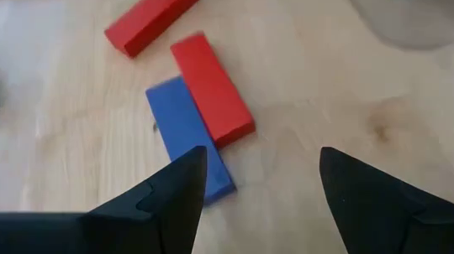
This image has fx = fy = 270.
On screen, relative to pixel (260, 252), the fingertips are higher.
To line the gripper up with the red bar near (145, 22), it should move 77 millimeters left and 52 millimeters up.
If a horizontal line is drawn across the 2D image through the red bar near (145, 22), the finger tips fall below it.
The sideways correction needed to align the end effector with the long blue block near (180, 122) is 43 millimeters left.
